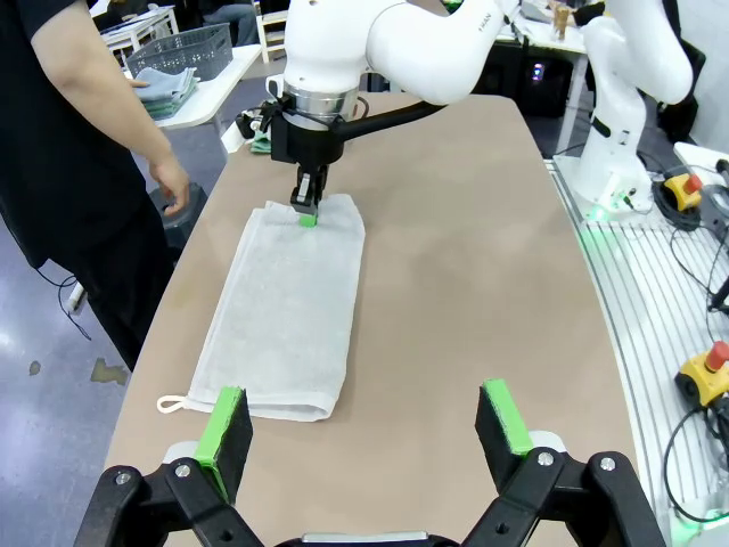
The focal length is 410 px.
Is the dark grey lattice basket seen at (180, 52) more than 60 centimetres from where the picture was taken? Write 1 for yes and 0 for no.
1
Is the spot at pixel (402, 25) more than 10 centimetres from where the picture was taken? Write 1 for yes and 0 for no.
1
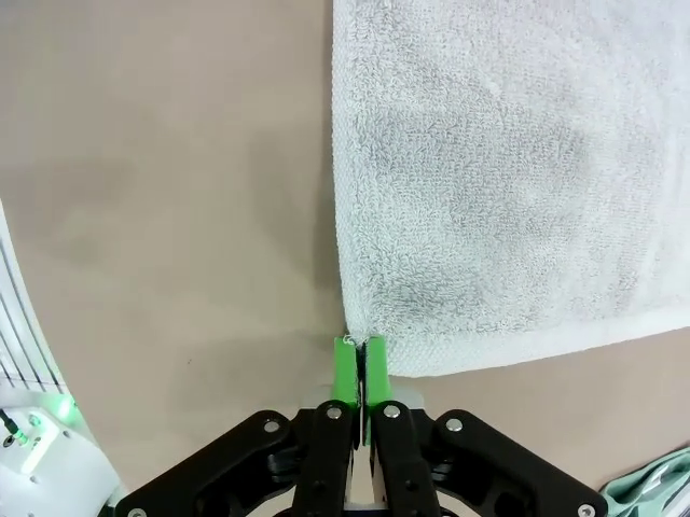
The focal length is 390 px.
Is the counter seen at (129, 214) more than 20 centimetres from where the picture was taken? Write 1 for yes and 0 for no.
0
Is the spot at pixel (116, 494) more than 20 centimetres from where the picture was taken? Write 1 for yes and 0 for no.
1
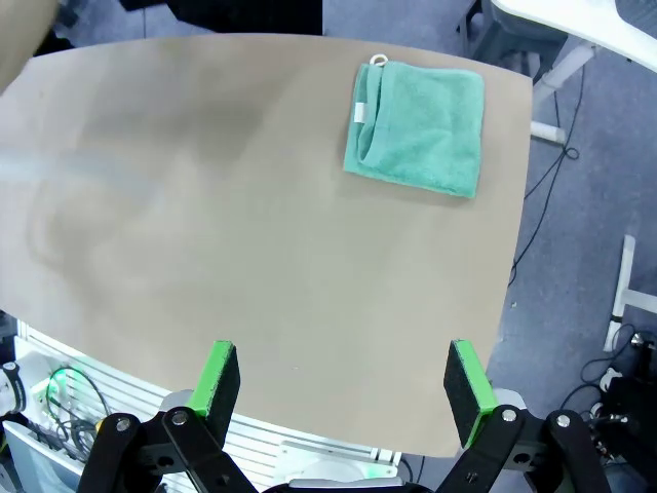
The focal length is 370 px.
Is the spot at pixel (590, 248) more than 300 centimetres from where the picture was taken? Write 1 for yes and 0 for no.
0
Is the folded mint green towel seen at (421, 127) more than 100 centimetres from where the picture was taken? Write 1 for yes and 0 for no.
0
